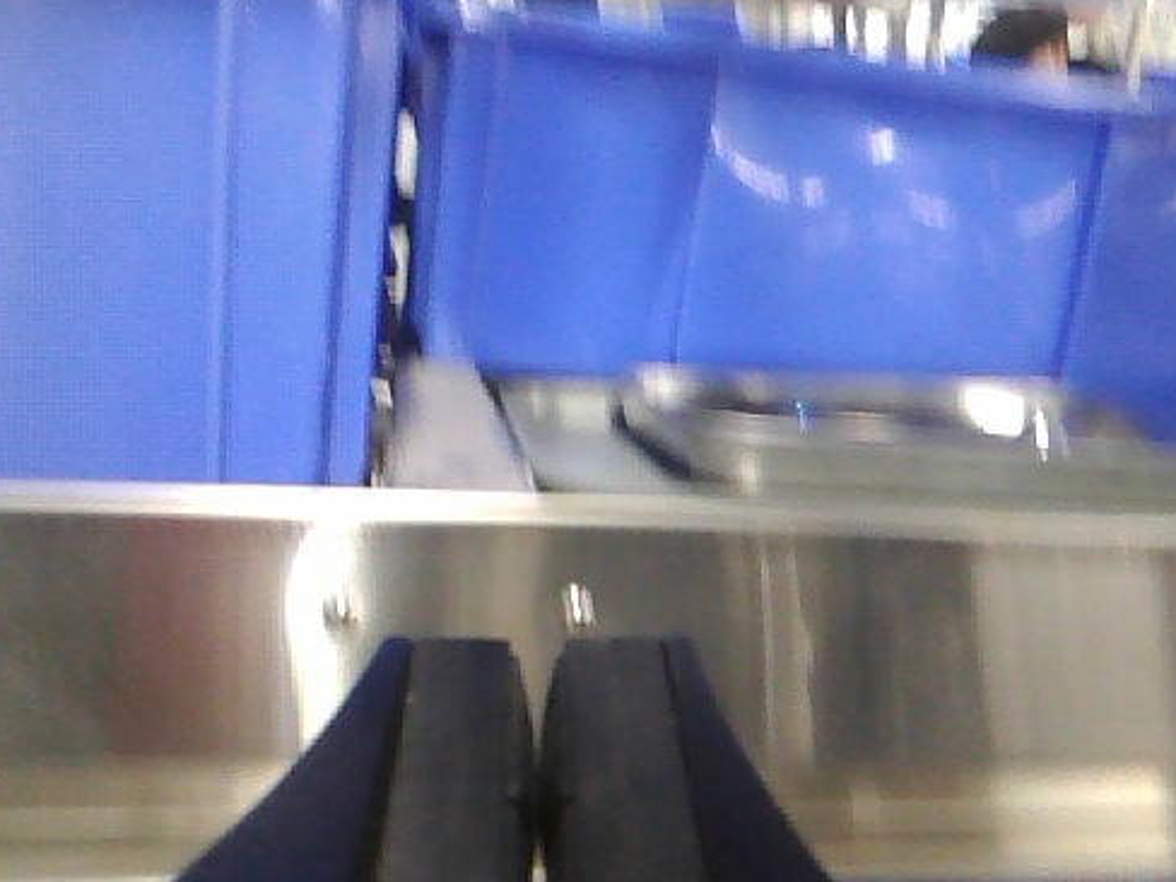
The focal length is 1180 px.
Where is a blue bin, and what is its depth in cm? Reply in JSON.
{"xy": [639, 196], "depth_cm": 55.1}
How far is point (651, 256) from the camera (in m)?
0.559
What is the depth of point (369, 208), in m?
0.327
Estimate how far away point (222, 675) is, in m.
0.277
